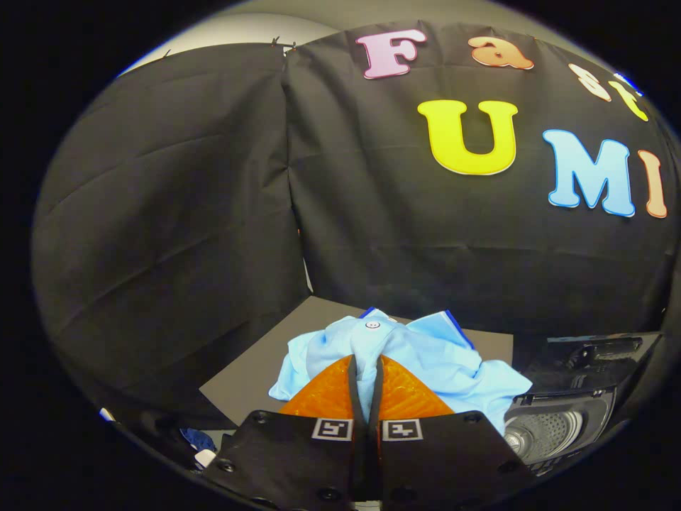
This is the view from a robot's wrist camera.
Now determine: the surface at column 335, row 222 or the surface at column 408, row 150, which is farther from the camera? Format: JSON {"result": "surface at column 335, row 222"}
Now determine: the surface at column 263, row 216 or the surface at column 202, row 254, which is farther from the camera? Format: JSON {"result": "surface at column 263, row 216"}
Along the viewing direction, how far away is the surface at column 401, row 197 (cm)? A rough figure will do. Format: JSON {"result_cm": 71}
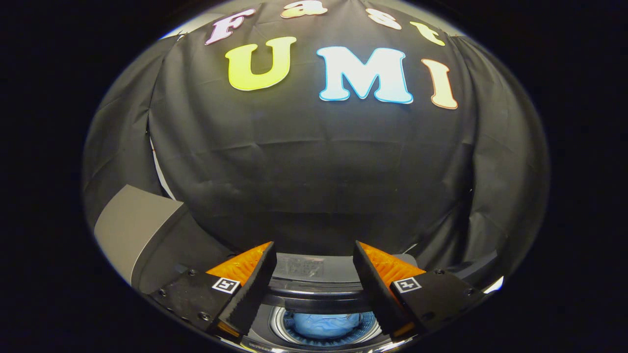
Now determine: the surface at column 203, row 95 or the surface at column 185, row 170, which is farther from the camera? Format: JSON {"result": "surface at column 185, row 170"}
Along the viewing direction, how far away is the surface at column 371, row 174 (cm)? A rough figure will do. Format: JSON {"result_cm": 59}
